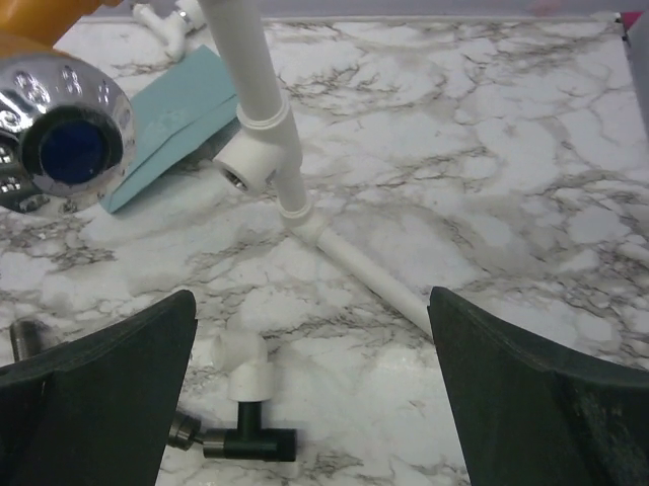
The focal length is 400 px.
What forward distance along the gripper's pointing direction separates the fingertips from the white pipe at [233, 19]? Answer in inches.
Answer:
around 4.7 in
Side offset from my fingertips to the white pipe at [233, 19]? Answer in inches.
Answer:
1.5 in to the left
